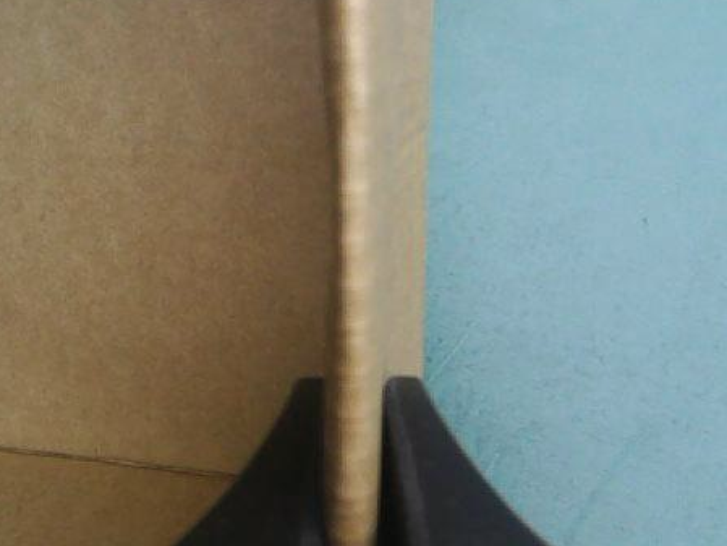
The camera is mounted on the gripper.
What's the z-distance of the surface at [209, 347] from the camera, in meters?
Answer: 0.178
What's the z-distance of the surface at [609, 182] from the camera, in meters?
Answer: 0.370
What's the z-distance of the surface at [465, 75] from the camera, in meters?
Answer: 0.383
